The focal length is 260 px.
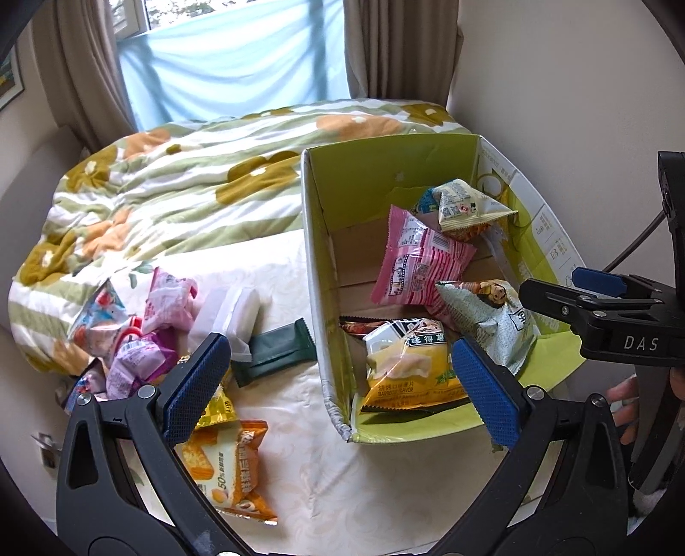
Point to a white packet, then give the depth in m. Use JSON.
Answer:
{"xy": [236, 308], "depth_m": 0.269}

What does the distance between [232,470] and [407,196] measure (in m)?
0.392

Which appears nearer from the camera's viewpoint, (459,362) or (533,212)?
(459,362)

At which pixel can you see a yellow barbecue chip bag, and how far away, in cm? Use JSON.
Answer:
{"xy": [411, 372], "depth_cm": 17.5}

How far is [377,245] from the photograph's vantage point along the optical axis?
1.143 feet

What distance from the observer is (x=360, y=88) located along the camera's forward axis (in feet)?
3.679

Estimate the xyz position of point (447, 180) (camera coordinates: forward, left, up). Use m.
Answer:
(0.351, -0.153, 0.119)

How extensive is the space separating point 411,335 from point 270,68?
144.4 cm

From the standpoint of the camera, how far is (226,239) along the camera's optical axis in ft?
1.972

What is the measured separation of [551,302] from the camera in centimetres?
10.7

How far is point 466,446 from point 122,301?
0.514 metres

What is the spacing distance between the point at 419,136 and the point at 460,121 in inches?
42.72

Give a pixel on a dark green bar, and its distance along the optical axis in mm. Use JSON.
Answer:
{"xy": [278, 351], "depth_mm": 265}

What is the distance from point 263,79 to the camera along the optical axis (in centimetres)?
110.4

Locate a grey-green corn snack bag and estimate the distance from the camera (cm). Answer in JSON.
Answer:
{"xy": [492, 317], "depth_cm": 21.3}

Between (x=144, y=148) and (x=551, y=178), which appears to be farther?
(x=144, y=148)

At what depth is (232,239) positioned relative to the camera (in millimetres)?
603

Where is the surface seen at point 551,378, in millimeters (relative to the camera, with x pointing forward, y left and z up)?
(146, -168, -95)

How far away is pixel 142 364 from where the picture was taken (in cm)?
18.5

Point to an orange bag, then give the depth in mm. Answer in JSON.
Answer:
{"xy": [231, 466], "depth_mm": 163}

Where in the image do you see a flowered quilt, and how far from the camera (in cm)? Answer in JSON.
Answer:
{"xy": [171, 188], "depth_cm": 74.8}

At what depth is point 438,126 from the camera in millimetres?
895

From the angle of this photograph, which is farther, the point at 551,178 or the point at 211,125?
the point at 211,125
